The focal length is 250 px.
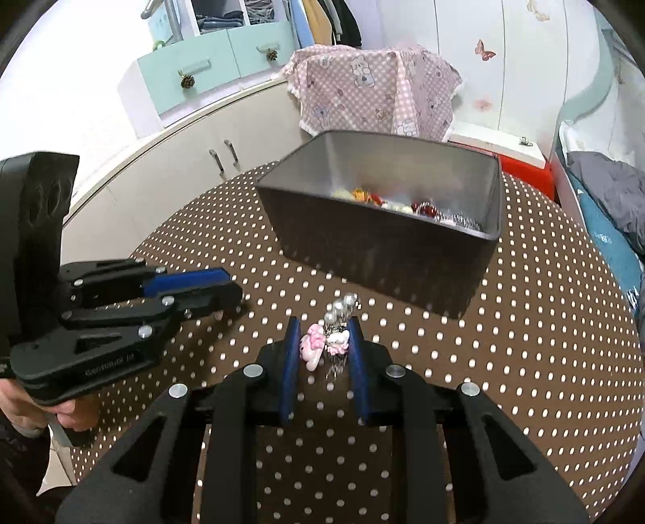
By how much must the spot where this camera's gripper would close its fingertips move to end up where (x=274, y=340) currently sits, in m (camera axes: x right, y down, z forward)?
(-0.031, 0.012, 0.019)

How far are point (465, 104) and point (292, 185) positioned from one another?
60.30 inches

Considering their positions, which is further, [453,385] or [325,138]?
[325,138]

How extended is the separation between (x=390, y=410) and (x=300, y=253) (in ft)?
0.42

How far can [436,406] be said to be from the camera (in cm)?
6.3

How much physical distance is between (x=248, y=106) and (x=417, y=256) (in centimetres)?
89.2

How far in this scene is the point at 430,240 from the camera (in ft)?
0.34

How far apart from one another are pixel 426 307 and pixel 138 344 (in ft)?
0.50

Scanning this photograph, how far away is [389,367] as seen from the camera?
0.08m

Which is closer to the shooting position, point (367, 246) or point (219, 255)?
point (367, 246)

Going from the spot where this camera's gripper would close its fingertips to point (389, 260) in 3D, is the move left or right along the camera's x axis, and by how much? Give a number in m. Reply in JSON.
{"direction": "right", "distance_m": 0.035}

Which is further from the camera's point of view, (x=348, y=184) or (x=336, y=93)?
(x=336, y=93)

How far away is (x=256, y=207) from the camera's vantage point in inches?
9.91

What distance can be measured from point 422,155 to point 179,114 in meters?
0.84

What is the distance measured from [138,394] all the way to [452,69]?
5.100ft

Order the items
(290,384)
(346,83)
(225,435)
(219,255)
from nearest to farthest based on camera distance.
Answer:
(225,435) < (290,384) < (219,255) < (346,83)

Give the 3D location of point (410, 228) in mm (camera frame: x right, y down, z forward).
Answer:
(40, -15, 106)

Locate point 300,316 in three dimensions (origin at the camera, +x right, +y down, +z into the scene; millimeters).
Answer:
(-13, 34, 157)

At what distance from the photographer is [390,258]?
5.08 inches

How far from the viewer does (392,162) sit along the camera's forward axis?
18.3 centimetres

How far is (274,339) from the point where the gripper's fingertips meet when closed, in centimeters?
3.8

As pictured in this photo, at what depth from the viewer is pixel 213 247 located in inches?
8.79

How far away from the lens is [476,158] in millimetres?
138

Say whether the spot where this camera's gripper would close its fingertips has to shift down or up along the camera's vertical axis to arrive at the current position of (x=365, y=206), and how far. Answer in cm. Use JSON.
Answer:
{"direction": "up", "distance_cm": 6.3}

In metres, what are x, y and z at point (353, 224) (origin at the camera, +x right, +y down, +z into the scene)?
(0.016, -0.020, 0.126)

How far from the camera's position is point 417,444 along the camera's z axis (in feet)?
0.15

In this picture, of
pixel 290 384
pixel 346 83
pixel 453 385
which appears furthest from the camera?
pixel 346 83
